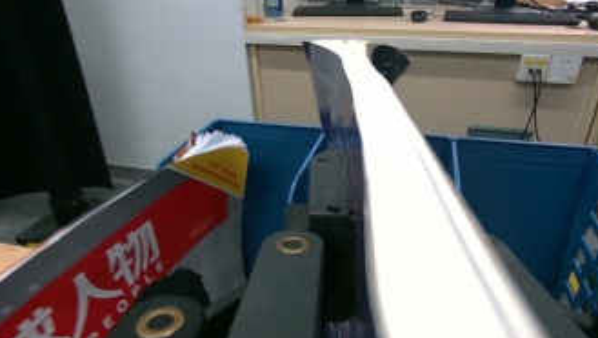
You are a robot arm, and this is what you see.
In this picture, how far from the camera is the rack at <531, 202>?
Answer: Around 0.25 m.
In this picture, how far from the camera is the spot at <115, 106>?
Answer: Around 1.75 m.
In this picture, how far from the camera is the spot at <200, 11>?
Answer: Around 1.42 m.
In this picture, how far from the camera is the red-spined magazine at <97, 273>?
Answer: Around 0.19 m.
